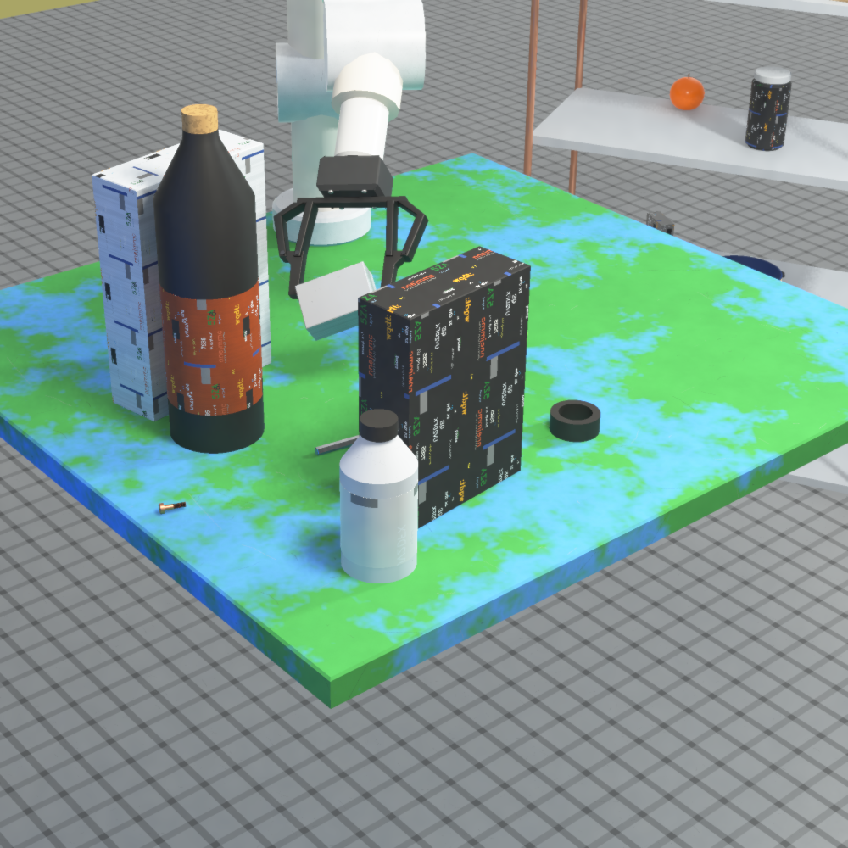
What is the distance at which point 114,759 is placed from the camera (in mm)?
2520

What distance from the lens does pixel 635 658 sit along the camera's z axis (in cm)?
275.6

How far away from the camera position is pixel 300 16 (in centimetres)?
181.4

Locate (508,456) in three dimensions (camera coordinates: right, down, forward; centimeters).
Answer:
(7.5, 2.9, 145.0)

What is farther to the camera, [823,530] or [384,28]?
[823,530]

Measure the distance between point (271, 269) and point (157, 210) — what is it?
0.454 meters

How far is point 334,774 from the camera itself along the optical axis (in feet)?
8.190

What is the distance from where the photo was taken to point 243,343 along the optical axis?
1.453 metres

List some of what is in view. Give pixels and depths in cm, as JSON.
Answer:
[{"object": "box", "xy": [450, 371], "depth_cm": 134.3}]

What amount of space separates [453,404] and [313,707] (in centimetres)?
137.2

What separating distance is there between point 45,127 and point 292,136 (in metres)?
3.333

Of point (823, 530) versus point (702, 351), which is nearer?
point (702, 351)

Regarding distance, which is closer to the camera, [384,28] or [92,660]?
[384,28]

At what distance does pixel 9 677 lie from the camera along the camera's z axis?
2689 mm

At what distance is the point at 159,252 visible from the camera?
1421 mm

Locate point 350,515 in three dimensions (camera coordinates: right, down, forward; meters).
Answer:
(-0.058, 0.072, 1.297)

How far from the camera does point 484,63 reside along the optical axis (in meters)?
5.633

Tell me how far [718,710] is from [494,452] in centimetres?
135.1
